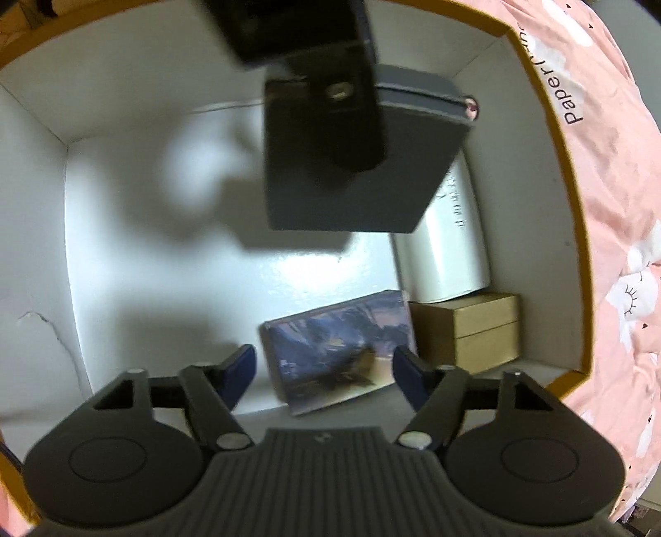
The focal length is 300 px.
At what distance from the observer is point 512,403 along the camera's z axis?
0.064m

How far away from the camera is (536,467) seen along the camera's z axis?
39 mm

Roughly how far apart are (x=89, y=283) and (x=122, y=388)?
13.0 centimetres

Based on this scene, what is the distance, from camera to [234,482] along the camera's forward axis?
0.043m

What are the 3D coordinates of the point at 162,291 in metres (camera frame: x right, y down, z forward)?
(-0.095, 0.009, 0.169)

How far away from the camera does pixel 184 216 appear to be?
0.172 metres

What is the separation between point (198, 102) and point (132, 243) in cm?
9.9

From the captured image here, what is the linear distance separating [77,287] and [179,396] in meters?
0.143

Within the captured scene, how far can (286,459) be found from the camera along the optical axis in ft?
0.166

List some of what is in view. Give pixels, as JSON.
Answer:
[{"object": "flat picture card box", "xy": [338, 347]}]

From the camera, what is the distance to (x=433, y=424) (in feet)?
0.201

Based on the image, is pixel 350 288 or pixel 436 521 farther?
pixel 350 288

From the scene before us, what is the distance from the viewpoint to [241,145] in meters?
0.179

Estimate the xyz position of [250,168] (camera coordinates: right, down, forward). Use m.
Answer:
(-0.044, -0.067, 0.180)

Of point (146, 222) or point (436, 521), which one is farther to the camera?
point (146, 222)

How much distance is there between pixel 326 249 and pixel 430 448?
146 millimetres

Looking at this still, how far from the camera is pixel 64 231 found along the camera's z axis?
5.98 inches
